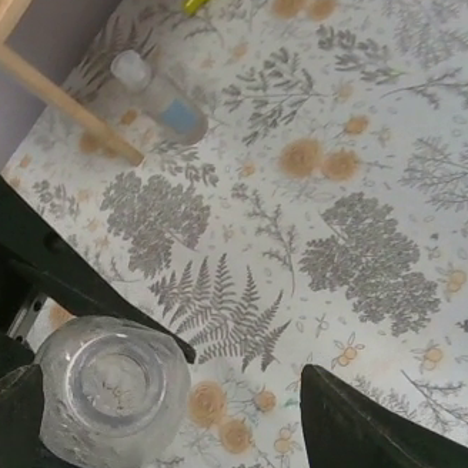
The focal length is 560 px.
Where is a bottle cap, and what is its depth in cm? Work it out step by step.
Pixel: (133, 70)
Edges: (117, 56), (145, 84)
Apparent size = sqrt((145 - 117)^2 + (84 - 56)^2) = 40 px
Real size ≈ 3.5 cm
Depth = focal length * real size / apparent size = 560 * 3.5 / 40 = 49.0 cm
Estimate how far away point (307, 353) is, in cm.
45.7
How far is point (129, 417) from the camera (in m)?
0.183
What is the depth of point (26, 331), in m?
0.272
